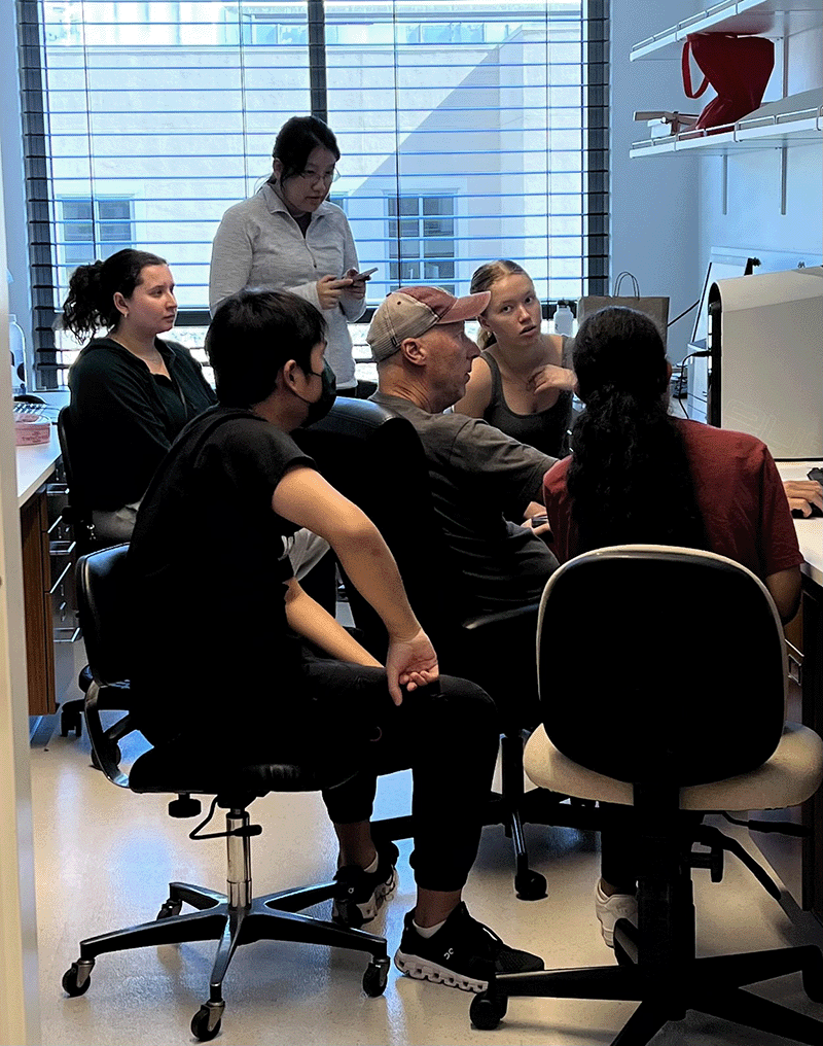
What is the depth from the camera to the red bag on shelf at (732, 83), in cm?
356.1
